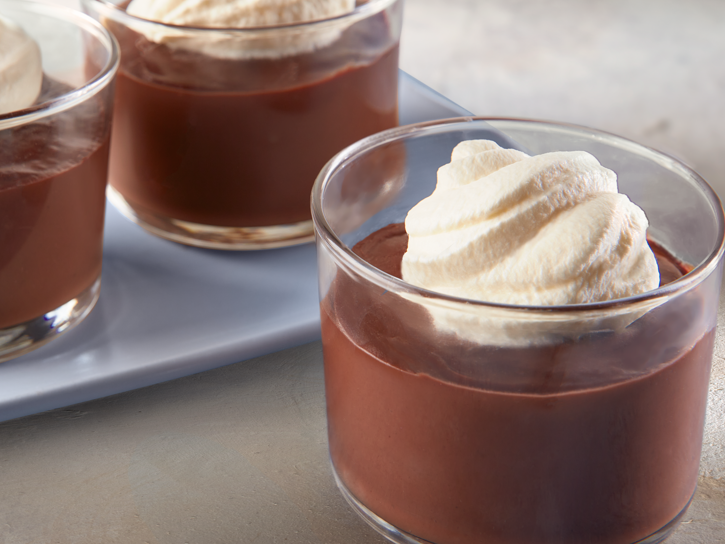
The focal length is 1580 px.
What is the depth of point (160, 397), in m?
0.388
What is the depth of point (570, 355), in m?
0.297
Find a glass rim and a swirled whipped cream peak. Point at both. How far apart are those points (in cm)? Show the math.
Glass rim: pixel (455, 301), depth ~ 29.6 cm
Swirled whipped cream peak: pixel (529, 231), depth ~ 31.0 cm
Gap in the image plane ~ 2.1 cm
Depth gap = 31.0 - 29.6 = 1.4 cm
Total distance = sqrt(gap in the image plane**2 + depth gap**2) = sqrt(2.1**2 + 1.4**2) = 2.5 cm
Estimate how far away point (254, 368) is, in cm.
39.9
